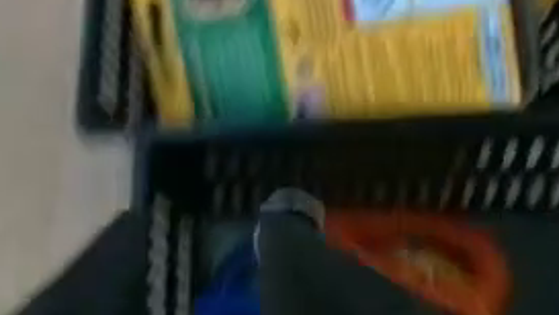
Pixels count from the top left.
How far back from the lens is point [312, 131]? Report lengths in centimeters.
20.2 centimeters

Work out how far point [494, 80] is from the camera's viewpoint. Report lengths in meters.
0.199 meters

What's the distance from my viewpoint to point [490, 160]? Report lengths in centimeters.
21.9 centimeters

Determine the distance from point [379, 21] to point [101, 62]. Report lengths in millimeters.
86 millimeters

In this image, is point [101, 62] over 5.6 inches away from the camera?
yes

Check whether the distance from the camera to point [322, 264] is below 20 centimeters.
yes

